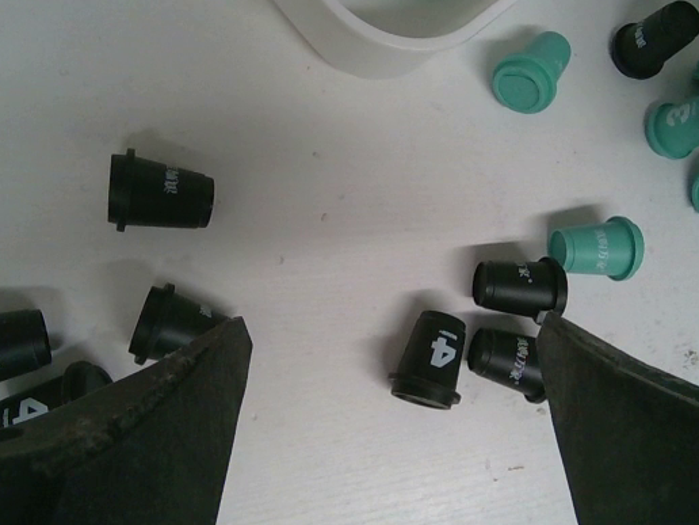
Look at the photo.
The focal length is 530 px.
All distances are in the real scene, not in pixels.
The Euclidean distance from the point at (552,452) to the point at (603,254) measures one hundred fifteen millimetres.
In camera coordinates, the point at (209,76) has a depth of two hundred sixty-two millimetres.
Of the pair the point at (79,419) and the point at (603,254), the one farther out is the point at (603,254).
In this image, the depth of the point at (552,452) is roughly three hundred millimetres.
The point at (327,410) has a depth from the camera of two hundred sixty-nine millimetres.
